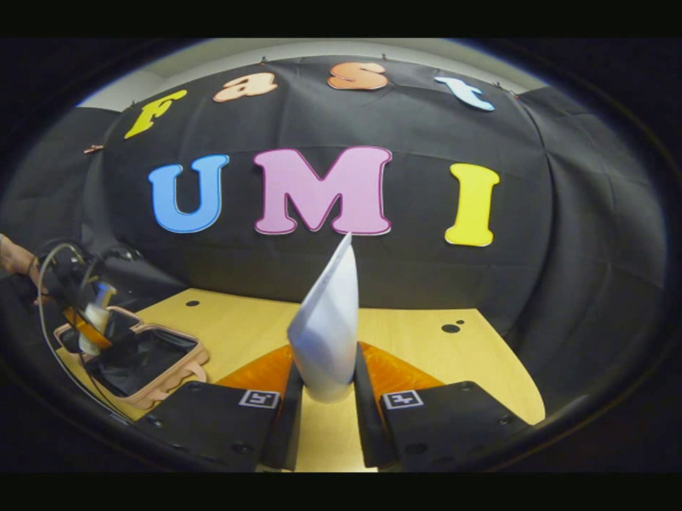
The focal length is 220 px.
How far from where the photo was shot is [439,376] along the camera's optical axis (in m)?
0.35

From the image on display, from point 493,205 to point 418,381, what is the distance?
0.66 metres

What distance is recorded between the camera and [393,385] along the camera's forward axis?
0.08 meters

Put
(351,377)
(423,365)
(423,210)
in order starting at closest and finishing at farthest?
1. (351,377)
2. (423,365)
3. (423,210)

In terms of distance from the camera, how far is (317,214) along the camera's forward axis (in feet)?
1.85

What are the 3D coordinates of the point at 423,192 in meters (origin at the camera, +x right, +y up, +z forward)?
(0.222, 0.195, 0.523)

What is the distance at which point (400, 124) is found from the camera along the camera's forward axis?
18.16 inches

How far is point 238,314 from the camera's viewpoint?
59.2cm

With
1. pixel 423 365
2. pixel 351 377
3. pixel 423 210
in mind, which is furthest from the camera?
pixel 423 210

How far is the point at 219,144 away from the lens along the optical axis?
0.50 meters

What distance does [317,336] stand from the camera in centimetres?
7.8

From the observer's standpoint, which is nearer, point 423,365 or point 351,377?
point 351,377

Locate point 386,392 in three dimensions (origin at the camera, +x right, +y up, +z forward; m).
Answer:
(0.022, -0.069, 0.075)

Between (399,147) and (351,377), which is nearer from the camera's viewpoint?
(351,377)

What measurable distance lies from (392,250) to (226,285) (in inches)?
22.32

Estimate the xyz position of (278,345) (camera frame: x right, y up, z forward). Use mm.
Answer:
(-152, -248, 468)

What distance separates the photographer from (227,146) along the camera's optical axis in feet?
1.63

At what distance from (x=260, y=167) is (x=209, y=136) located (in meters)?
0.27

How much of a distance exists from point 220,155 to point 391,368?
2.317 ft

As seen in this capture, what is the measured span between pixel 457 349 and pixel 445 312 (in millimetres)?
207

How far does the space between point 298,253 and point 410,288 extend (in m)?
0.35

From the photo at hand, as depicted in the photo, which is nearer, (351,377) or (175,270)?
(351,377)

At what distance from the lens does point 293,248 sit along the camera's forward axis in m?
0.60
